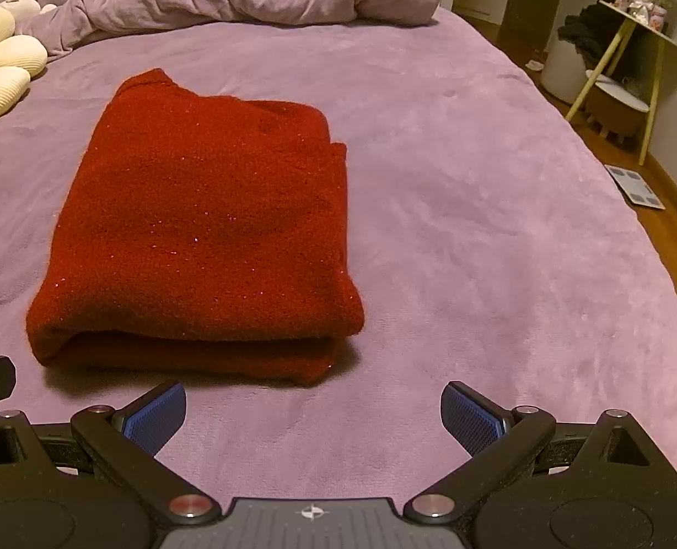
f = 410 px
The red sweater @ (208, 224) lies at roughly 25 centimeters from the camera.
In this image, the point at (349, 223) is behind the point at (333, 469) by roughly 14 centimeters.
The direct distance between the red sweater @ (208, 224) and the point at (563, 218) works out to 36 centimeters.
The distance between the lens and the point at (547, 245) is 37 centimeters.
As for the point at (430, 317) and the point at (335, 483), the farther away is the point at (430, 317).
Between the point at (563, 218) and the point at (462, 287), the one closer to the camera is the point at (462, 287).
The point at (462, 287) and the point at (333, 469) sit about 18 centimeters from each other.
